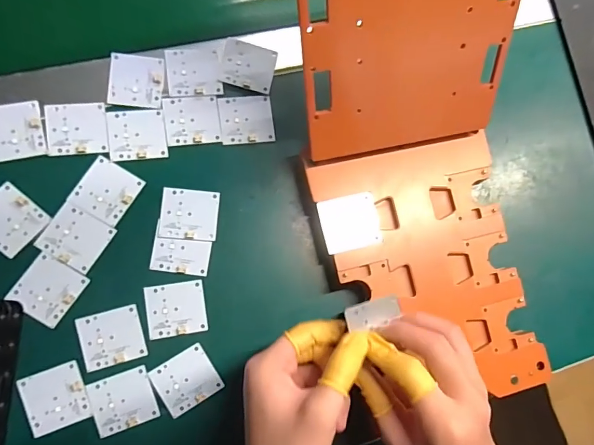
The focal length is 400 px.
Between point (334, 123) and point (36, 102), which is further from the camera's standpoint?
point (36, 102)

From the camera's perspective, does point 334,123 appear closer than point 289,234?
Yes

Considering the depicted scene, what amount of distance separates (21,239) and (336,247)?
25.7 cm

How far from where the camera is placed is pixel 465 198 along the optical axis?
0.35m

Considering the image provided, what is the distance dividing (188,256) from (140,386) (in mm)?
113

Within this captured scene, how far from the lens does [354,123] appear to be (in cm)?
31.9

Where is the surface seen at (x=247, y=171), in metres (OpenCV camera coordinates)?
(-0.043, -0.045, 0.376)

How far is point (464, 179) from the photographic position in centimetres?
35.2

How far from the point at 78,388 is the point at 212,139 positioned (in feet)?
0.77

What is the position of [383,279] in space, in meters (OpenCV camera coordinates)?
(0.075, 0.049, 0.335)

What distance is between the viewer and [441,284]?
33.7 centimetres

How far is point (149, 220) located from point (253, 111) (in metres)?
0.13

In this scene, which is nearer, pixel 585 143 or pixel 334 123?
pixel 334 123

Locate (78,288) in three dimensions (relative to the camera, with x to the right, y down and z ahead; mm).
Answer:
(-178, 56, 349)

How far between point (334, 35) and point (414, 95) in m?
0.08

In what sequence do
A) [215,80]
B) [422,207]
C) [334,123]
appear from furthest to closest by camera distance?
[215,80] → [422,207] → [334,123]

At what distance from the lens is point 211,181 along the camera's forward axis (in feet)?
1.23

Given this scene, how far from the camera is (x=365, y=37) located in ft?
0.92

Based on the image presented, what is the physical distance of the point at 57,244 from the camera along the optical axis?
354 mm

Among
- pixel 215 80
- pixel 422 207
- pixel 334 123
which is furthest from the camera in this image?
pixel 215 80

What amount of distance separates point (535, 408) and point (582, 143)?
60.2cm

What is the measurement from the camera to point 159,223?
14.19 inches

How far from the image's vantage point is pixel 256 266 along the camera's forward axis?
14.42 inches
